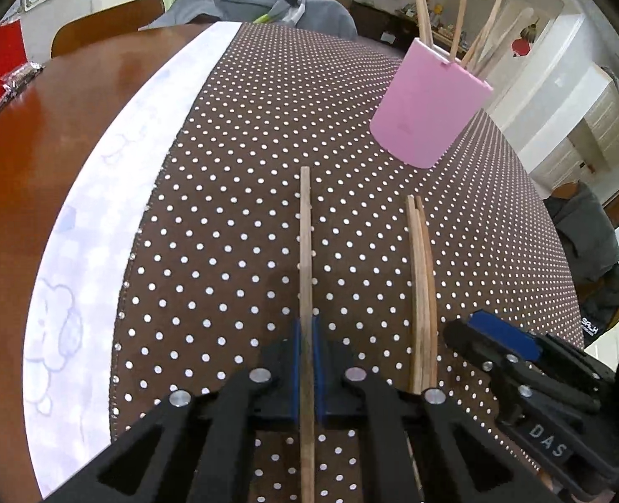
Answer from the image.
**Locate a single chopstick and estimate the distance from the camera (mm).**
(305, 248), 146 millimeters

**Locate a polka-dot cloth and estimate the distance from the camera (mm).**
(238, 189), 158 millimeters

